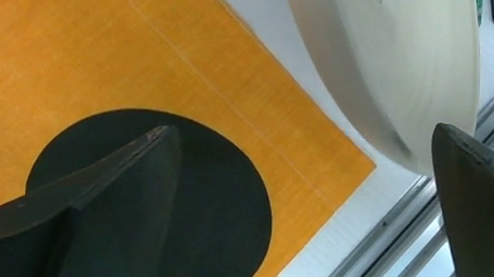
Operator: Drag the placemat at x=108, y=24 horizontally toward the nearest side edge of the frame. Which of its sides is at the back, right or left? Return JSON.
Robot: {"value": "right"}
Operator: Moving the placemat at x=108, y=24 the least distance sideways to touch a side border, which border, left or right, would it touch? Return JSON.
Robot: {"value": "left"}
